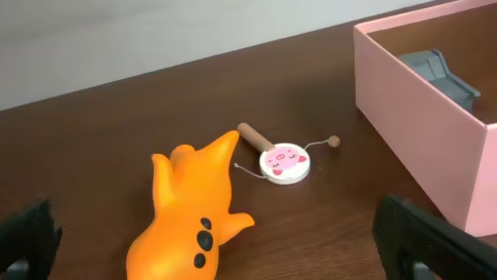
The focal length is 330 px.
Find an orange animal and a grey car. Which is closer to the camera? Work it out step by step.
Orange animal: pixel (197, 212), depth: about 24.2 cm
Grey car: pixel (441, 74), depth: about 29.3 cm
Depths: 24.2 < 29.3
Closer to the camera: orange animal
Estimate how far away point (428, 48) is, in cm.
34.5
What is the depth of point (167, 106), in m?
0.503
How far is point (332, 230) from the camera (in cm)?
26.4
